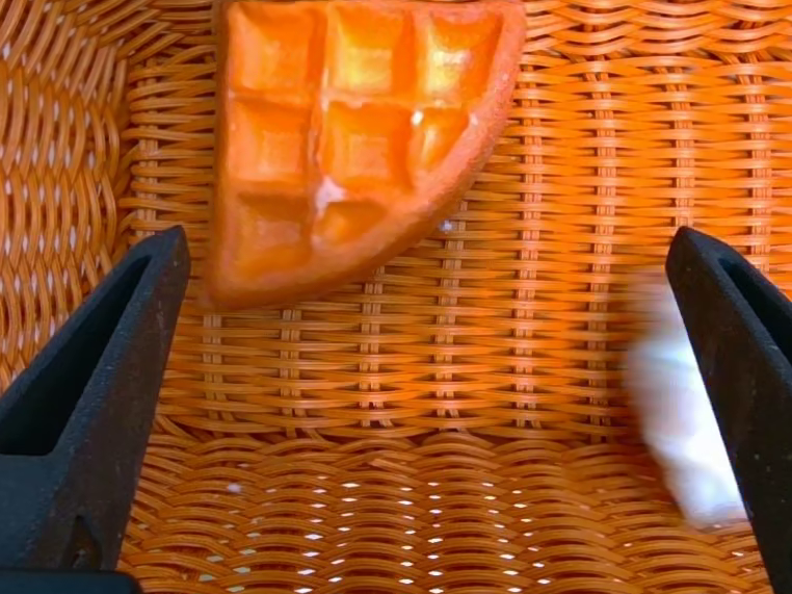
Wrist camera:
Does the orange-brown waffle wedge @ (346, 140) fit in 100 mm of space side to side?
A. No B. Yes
B.
